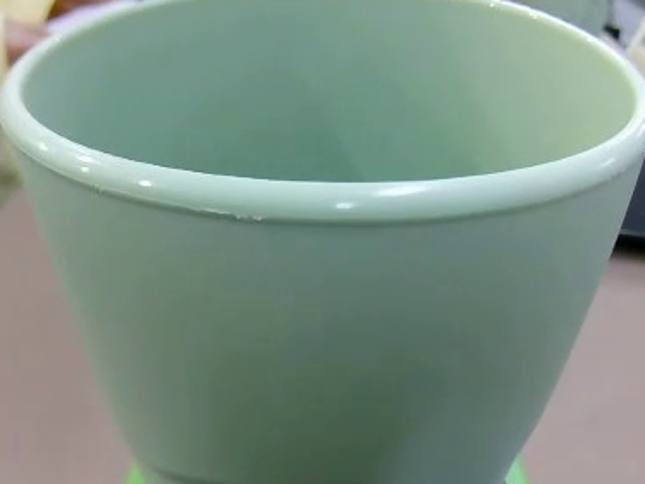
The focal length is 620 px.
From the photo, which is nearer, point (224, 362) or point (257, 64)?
point (224, 362)

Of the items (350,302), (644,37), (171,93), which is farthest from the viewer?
(644,37)

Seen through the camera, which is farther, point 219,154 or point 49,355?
point 49,355

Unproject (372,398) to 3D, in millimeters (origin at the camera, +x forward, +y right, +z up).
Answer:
(63, 5, -16)

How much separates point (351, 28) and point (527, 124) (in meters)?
0.036

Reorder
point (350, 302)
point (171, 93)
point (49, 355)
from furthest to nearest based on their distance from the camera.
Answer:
point (49, 355) > point (171, 93) > point (350, 302)

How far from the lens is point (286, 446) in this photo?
68 millimetres

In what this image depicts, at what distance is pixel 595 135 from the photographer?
8.3 centimetres

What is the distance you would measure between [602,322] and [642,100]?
0.266m

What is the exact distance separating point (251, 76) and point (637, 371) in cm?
25.2

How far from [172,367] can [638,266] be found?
14.15 inches

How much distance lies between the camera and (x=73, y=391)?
241 mm

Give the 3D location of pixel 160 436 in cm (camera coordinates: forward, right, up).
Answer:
(7.4, -2.0, -2.4)

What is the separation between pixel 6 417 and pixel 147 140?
18.1 centimetres

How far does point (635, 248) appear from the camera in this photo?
37.0 centimetres

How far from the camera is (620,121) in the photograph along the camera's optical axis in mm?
76

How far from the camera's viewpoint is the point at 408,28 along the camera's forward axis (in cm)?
10.6

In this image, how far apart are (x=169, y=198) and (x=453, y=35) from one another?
71 mm

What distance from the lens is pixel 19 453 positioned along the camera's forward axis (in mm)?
211

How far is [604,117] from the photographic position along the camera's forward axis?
3.18 inches

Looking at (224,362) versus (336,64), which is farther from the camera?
(336,64)

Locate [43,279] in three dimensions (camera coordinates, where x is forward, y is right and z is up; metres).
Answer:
(0.300, -0.143, -0.019)

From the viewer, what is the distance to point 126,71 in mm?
94
